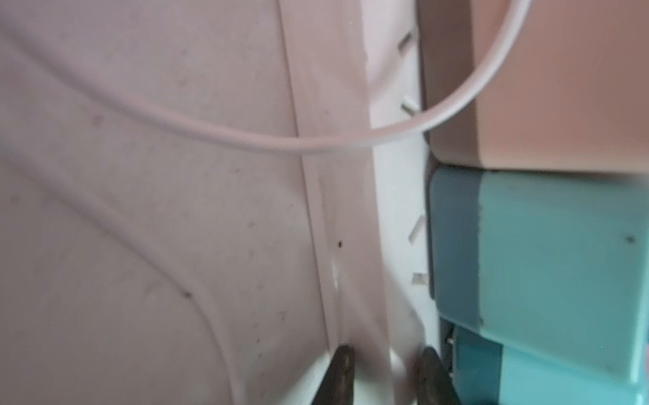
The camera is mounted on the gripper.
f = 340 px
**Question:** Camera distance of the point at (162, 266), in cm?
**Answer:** Estimated at 7.0 centimetres.

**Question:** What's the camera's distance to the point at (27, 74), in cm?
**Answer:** It's about 5.3 centimetres away.

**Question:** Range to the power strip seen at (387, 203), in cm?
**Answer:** It's about 7.9 centimetres away.

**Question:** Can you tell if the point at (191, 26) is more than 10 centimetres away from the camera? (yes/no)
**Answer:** No.

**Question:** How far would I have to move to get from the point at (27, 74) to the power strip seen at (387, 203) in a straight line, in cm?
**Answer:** Close to 6.4 centimetres.

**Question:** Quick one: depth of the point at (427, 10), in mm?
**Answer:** 70 millimetres, roughly.

